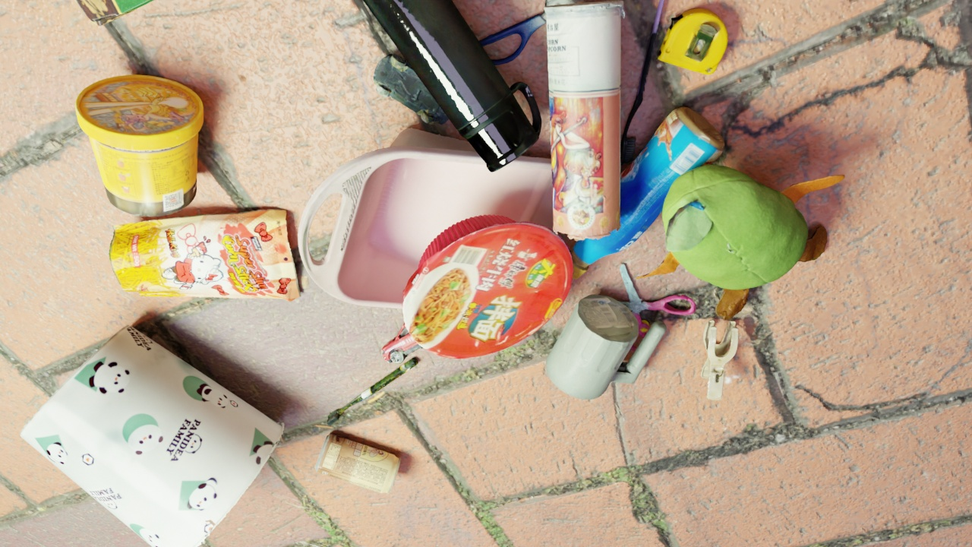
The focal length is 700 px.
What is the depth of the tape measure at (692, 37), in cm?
66.3
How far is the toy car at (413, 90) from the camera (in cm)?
71.6
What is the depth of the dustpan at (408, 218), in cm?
75.6
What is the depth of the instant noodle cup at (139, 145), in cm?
74.8
